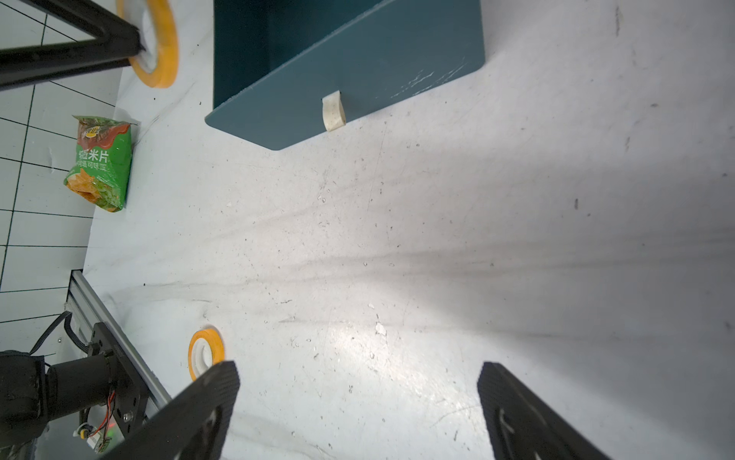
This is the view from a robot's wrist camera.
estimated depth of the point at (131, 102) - 46.0 centimeters
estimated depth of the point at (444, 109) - 16.7 centimeters
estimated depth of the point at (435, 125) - 16.9 centimeters
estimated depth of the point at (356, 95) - 17.4 centimeters
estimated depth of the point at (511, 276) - 14.0 centimeters
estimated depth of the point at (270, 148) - 23.8 centimeters
